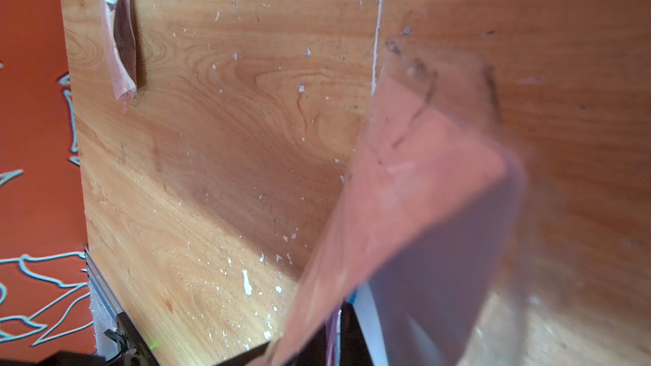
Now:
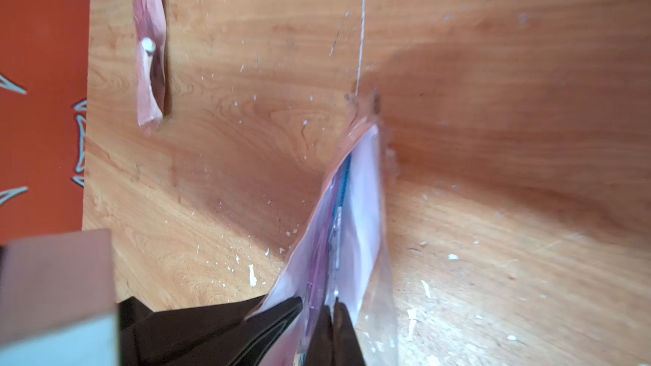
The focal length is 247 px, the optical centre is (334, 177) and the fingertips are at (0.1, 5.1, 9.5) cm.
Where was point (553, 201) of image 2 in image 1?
out of view
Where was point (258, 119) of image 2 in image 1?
[241, 87]
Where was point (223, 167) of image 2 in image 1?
[206, 150]
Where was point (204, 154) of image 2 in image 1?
[185, 133]
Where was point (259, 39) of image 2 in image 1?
out of view
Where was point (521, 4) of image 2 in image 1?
out of view
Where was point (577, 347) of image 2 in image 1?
out of view
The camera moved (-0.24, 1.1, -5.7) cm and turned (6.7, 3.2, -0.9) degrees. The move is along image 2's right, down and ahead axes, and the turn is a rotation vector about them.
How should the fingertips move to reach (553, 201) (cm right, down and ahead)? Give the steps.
Match in image 1: out of view, so can't triangulate
Depth by eye ~ 12.5 cm
Right of the camera = (x - centre x) * depth / focal length = (553 - 334) * 12.5 / 247 = 11.1 cm
Down from the camera = (y - centre y) * depth / focal length = (201 - 177) * 12.5 / 247 = 1.2 cm
From the fingertips = (right, down, depth) - fingertips = (11.1, 1.2, 12.5) - (0.1, 5.1, 9.5) = (11.0, -3.9, 3.0) cm
Between the fingers? no
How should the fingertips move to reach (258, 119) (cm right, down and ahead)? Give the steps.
Match in image 1: (241, 87)
Lens distortion: small
Corrected for the turn = (241, 87) rotated by (-6.7, -3.2, 0.9) degrees = (230, 115)
Parallax in x = 230 - 258 = -28 px
Pixels from centre = 230 - 334 = -104 px
Depth = (focal length * move right - pixels from centre * move ahead) / parallax = (247 * (-0.24) - (-104) * (-5.7)) / (-28) = (-59.28 - 592.8) / (-28) = -652.08 / (-28) = 23.3 cm
Right of the camera ~ -7.1 cm
Down from the camera ~ -5.1 cm
From the fingertips = (right, down, depth) - fingertips = (-7.1, -5.1, 23.3) - (0.1, 5.1, 9.5) = (-7.2, -10.2, 13.8) cm
Between the fingers? no
